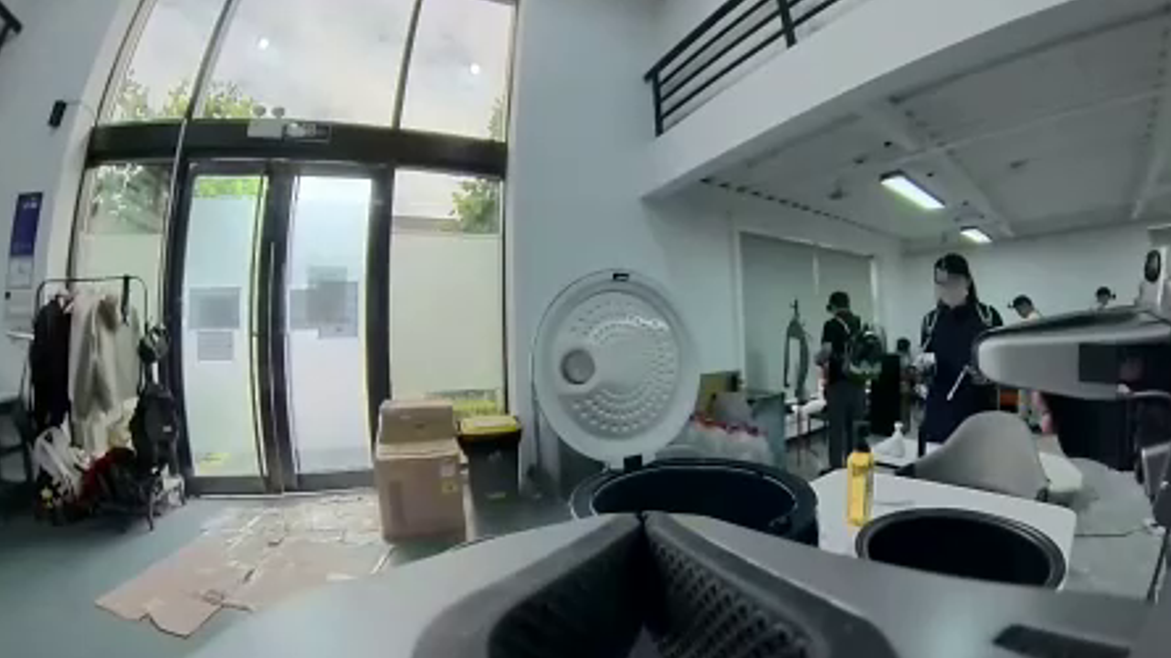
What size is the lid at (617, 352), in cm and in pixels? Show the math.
Actual size ≈ 29.2 cm
Edges: (617, 272), (617, 464)
Size in the image = 464 - 272 = 192 px
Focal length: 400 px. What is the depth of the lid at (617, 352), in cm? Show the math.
Distance = focal length × actual size / size in the image = 400 × 29.2 / 192 = 60.8 cm
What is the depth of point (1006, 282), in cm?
539.9
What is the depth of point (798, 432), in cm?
512.2
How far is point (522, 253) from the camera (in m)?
3.581
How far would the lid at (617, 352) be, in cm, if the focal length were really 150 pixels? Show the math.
Distance = focal length × actual size / size in the image = 150 × 29.2 / 192 = 22.8 cm
